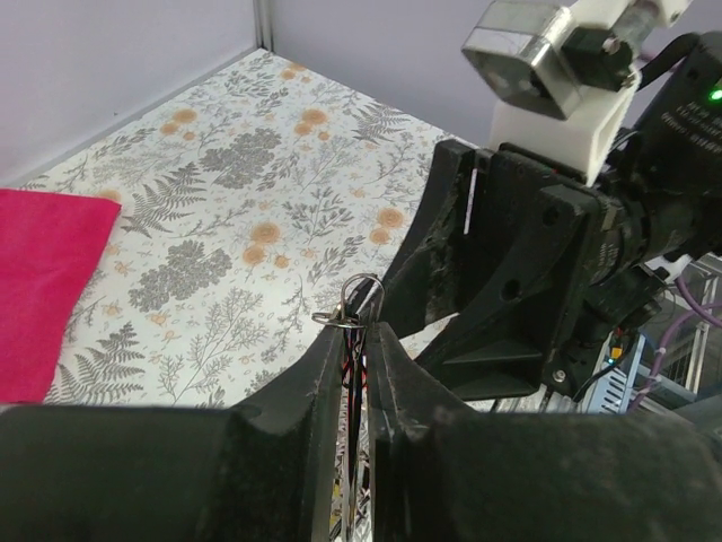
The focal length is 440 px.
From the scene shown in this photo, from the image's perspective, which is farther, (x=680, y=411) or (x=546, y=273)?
(x=680, y=411)

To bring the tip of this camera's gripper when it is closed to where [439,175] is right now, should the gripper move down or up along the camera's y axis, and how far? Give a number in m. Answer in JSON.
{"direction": "up", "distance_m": 0.068}

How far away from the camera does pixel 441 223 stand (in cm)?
21.5

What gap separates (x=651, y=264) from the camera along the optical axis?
444mm

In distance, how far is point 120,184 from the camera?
0.640m

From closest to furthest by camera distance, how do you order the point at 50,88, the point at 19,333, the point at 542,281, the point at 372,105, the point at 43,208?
1. the point at 542,281
2. the point at 19,333
3. the point at 43,208
4. the point at 50,88
5. the point at 372,105

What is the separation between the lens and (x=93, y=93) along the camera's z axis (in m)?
0.681

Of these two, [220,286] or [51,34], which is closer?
[220,286]

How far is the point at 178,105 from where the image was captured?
760 millimetres

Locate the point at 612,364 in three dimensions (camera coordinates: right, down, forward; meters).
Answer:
(0.305, 0.107, 0.535)

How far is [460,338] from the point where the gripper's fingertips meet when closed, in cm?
5.9

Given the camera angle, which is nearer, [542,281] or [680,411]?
[542,281]

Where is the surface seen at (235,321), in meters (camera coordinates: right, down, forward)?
(-0.155, 0.053, 0.529)

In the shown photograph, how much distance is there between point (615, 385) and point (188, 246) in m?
0.569

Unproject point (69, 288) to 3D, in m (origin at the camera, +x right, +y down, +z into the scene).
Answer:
(-0.350, 0.013, 0.516)

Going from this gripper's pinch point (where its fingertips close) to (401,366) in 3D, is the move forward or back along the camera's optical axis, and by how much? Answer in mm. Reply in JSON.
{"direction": "back", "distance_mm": 48}

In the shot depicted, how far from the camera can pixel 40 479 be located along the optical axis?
0.030 meters

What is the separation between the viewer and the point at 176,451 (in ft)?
0.103

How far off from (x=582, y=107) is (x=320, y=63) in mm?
830

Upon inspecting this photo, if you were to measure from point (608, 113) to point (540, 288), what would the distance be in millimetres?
72

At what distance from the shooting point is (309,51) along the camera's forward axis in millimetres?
890

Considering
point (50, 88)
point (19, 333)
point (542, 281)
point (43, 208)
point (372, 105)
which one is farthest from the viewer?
point (372, 105)

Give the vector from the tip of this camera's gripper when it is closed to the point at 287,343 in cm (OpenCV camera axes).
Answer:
(-8.7, 6.0, 36.9)

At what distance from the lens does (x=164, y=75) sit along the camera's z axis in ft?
2.542

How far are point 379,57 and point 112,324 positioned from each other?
0.644 metres

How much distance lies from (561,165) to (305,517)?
0.566ft

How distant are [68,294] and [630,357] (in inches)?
27.32
